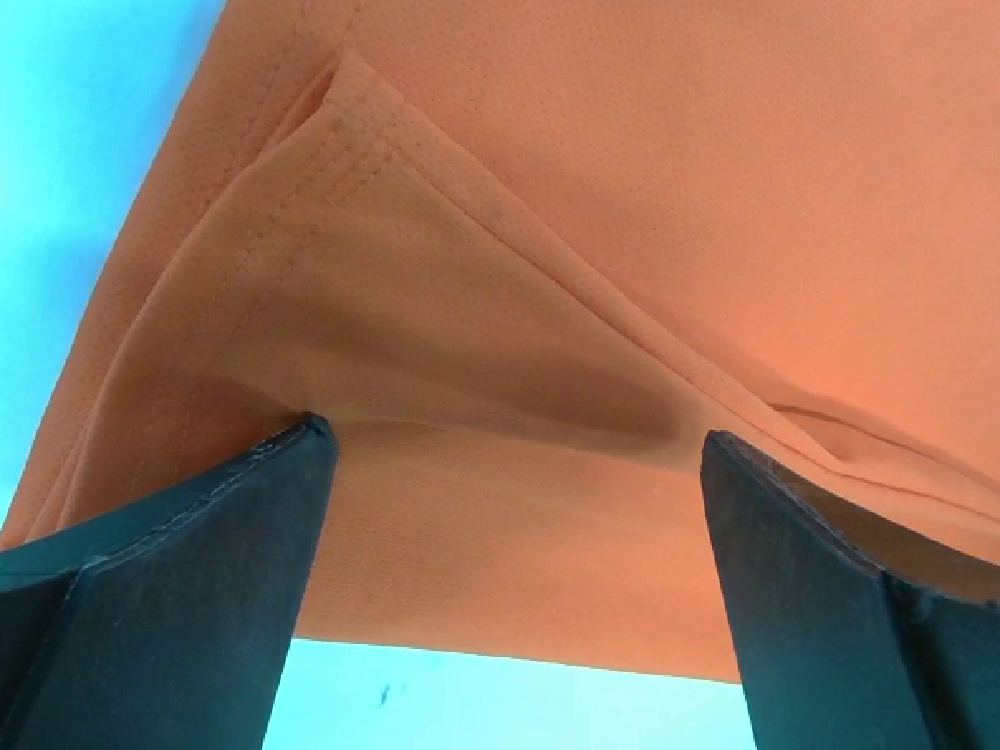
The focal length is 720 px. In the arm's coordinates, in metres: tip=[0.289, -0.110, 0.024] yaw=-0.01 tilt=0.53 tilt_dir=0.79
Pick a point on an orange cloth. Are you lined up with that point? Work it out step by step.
Orange cloth: at (581, 207)
Going straight down, the gripper lands at: (490, 409)
Error right in the image: about 0.021 m
Error up in the image: about 0.044 m
Image right, in the arm's axes = (cos(yaw), sin(yaw)) = (cos(-0.01), sin(-0.01)) = (1.000, -0.010)
Image up, in the arm's axes = (-sin(yaw), cos(yaw)) = (0.010, 1.000)
Move = error right * image right + error up * image up = 0.021 * (1.000, -0.010) + 0.044 * (0.010, 1.000) = (0.021, 0.044) m
New position = tip + move = (0.289, -0.110) + (0.021, 0.044) = (0.310, -0.066) m
Distance to move = sqrt(0.021^2 + 0.044^2) = 0.049 m
Lined up (within 0.02 m)? 0.049 >= 0.02, so no
